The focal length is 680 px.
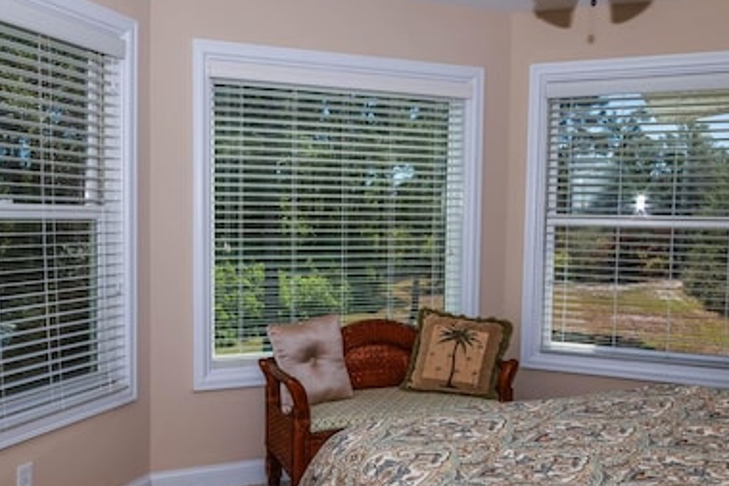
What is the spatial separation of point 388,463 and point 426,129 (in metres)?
2.49

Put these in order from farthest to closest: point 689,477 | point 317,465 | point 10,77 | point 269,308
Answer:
point 269,308
point 10,77
point 317,465
point 689,477

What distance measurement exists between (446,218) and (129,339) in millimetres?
1910

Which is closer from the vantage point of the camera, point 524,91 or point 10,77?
point 10,77

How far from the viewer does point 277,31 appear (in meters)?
3.53

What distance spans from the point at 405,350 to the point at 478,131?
4.38 ft

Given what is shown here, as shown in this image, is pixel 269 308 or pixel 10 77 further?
pixel 269 308

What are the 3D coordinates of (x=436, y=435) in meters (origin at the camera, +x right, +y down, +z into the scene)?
(0.21, 0.57, 2.02)

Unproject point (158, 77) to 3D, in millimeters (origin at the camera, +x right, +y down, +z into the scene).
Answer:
(-1008, -803, 3310)

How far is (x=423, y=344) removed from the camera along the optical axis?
3624 millimetres

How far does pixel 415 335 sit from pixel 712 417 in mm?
1785

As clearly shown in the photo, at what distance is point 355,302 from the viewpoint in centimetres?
388

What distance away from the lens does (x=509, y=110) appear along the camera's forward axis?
13.4 ft

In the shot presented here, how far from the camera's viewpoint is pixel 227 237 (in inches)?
139

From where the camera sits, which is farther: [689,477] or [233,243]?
[233,243]

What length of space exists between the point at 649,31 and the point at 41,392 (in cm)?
354

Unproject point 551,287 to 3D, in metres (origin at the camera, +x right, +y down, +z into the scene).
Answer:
(1.12, 0.27, 4.10)

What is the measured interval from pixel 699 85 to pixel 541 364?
5.77ft

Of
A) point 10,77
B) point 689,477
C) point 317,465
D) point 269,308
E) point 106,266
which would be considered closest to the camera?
point 689,477

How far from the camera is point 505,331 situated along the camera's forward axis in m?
3.61

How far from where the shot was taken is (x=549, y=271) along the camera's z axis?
409 cm

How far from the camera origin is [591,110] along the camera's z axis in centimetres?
395

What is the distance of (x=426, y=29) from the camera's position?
3851 mm
